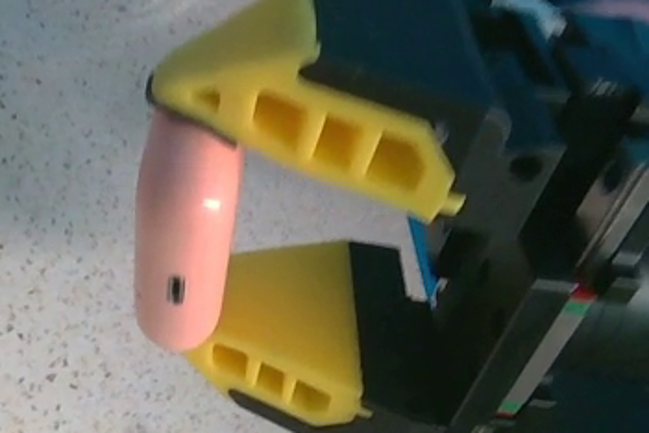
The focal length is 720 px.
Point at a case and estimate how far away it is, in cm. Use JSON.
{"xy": [187, 237], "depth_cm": 14.7}
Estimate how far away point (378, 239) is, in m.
0.621
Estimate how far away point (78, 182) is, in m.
0.324
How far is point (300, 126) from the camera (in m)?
0.140
